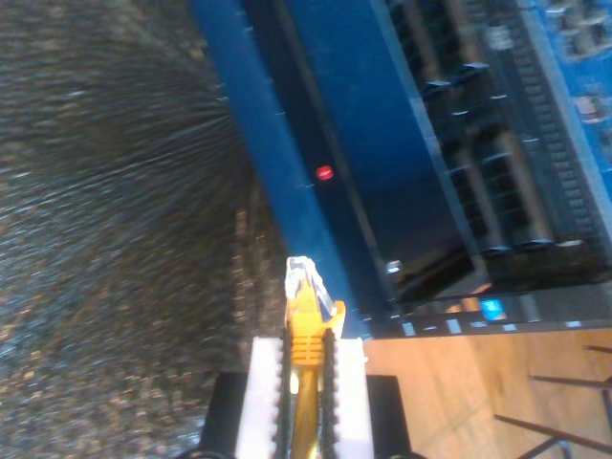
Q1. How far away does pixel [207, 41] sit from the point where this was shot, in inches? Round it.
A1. 16 inches

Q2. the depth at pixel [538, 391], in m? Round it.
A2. 1.86 metres

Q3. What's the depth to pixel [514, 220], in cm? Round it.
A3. 36 centimetres

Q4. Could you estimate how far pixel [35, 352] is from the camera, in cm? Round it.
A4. 30 centimetres

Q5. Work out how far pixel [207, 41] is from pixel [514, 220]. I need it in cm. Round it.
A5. 24 centimetres

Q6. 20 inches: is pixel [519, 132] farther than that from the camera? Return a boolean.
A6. False

